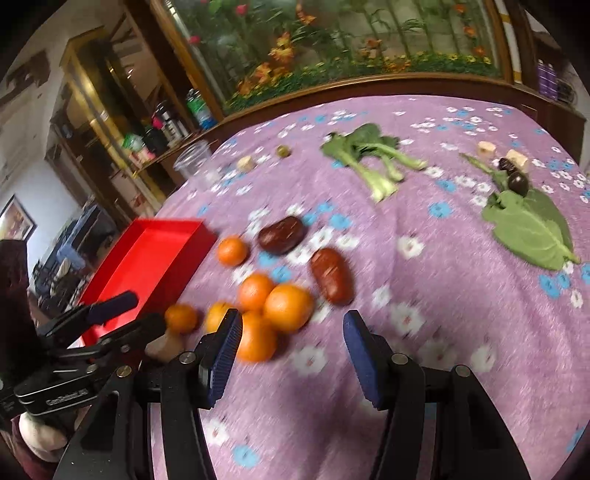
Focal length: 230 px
| shallower of point (324, 102) and the oranges located at (273, 306) | oranges located at (273, 306) |
| further back: point (159, 183) or point (385, 271) | point (159, 183) |
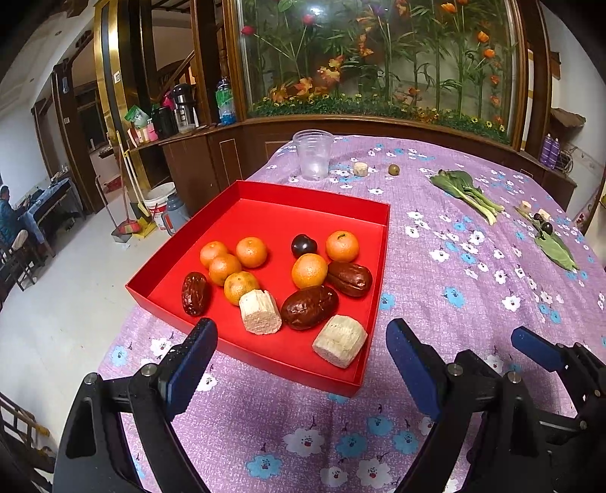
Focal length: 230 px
| shallower of the pale chunk located at (360, 169) and the dark plum located at (304, 245) | dark plum |
| further back: point (135, 366) or the small green fruit located at (394, 169) | small green fruit located at (394, 169) |
